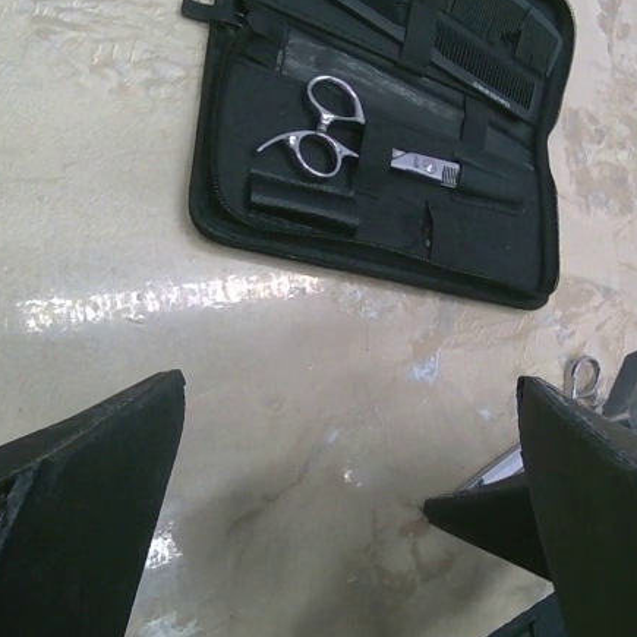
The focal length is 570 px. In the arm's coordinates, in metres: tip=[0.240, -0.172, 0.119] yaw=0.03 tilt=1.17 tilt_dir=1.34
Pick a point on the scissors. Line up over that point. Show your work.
Scissors: pixel (437, 170)
Spot straight below the gripper: (220, 406)
Offset right in the image ~ 0.105 m
Offset up in the image ~ 0.128 m
Image right, in the arm's axes = (cos(yaw), sin(yaw)) = (cos(0.03), sin(0.03)) = (1.000, 0.030)
Image up, in the arm's axes = (-sin(yaw), cos(yaw)) = (-0.030, 1.000)
Move = offset right * image right + offset up * image up = 0.105 * (1.000, 0.030) + 0.128 * (-0.030, 1.000) = (0.101, 0.131) m
New position = tip + move = (0.240, -0.172) + (0.101, 0.131) = (0.341, -0.041) m
Length of the move = sqrt(0.101**2 + 0.131**2) = 0.165 m
Lined up before the move (within 0.02 m)? 0.165 >= 0.02, so no
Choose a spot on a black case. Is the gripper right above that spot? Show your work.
Black case: pixel (453, 53)
Spot straight below the gripper: (220, 406)
Offset right in the image ~ 0.114 m
Offset up in the image ~ 0.202 m
Image right, in the arm's axes = (cos(yaw), sin(yaw)) = (cos(0.03), sin(0.03)) = (1.000, 0.030)
Image up, in the arm's axes = (-sin(yaw), cos(yaw)) = (-0.030, 1.000)
Move = offset right * image right + offset up * image up = 0.114 * (1.000, 0.030) + 0.202 * (-0.030, 1.000) = (0.108, 0.205) m
New position = tip + move = (0.240, -0.172) + (0.108, 0.205) = (0.348, 0.033) m
Length of the move = sqrt(0.108**2 + 0.205**2) = 0.232 m
Lined up (within 0.02 m)? 0.232 >= 0.02, so no
